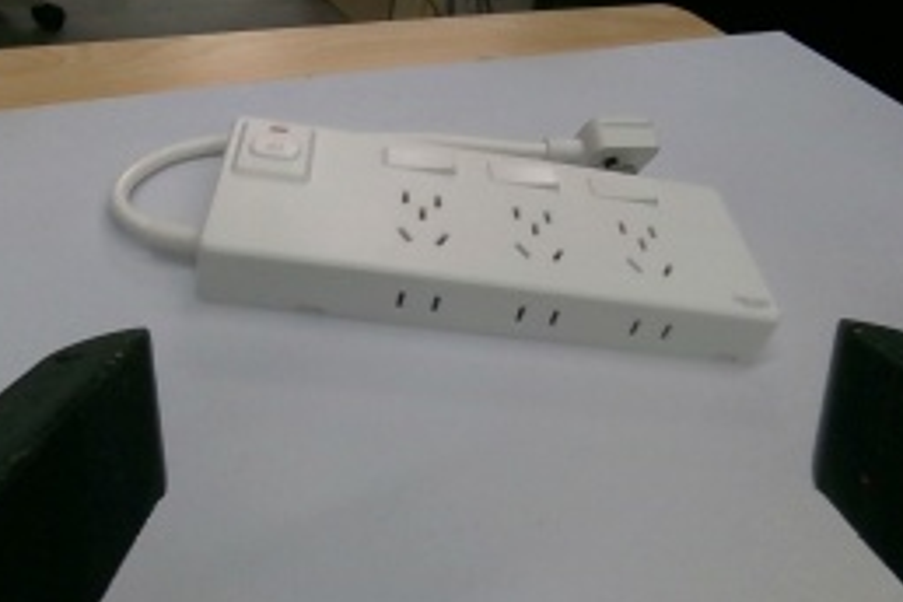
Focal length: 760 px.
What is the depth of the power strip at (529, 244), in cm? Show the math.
True size ≈ 21.0 cm
Opposite edges: (212, 206), (758, 273)
Size in pixels = √((758 - 212)² + (273 - 206)²) = 550 px
Depth = focal length × true size / size in pixels = 760 × 21.0 / 550 = 29.0 cm
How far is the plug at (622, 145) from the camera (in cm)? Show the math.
True size ≈ 3.5 cm
Opposite edges: (582, 145), (656, 145)
Size in pixels = 656 - 582 = 74 px
Depth = focal length × true size / size in pixels = 760 × 3.5 / 74 = 35.9 cm
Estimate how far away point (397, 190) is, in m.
0.29
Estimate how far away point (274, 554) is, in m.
0.21
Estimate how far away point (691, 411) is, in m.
0.27
